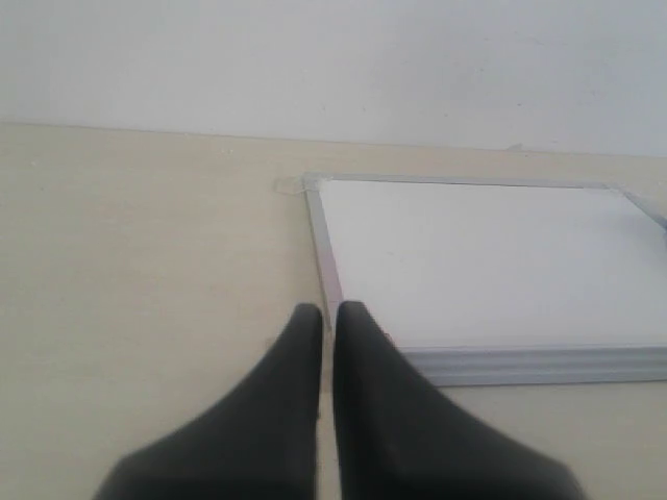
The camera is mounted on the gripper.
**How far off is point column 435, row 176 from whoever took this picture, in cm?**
about 63.1 cm

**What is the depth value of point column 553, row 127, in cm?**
about 72.8 cm

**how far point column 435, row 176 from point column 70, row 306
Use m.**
about 0.423 m

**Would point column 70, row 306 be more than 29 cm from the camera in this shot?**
yes

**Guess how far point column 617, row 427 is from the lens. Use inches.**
about 12.9 in

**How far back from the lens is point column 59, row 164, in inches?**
about 22.2 in

